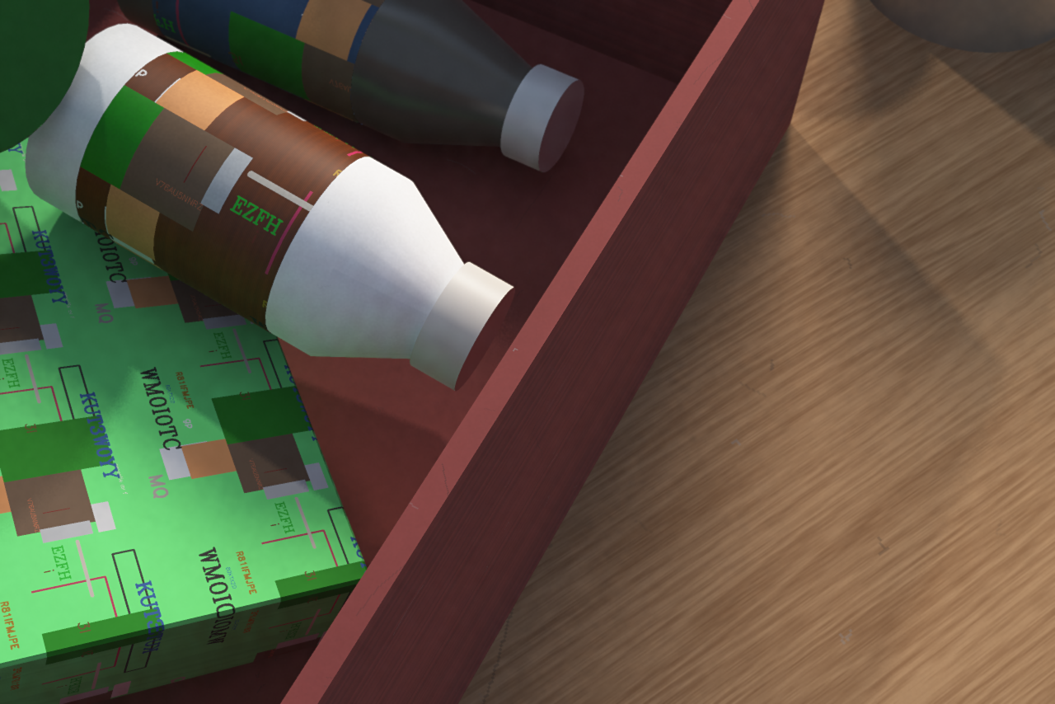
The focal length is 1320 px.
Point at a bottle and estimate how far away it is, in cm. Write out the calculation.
Location: (260, 210)
Edge pixels: (63, 97), (490, 342)
Span in the image = √((490 − 63)² + (342 − 97)²) = 492 px
True span ≈ 11.9 cm
Depth = focal length × true span / span in the image = 1320 × 11.9 / 492 = 31.9 cm
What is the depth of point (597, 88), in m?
0.444
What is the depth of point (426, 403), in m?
0.381
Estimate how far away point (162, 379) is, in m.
0.332
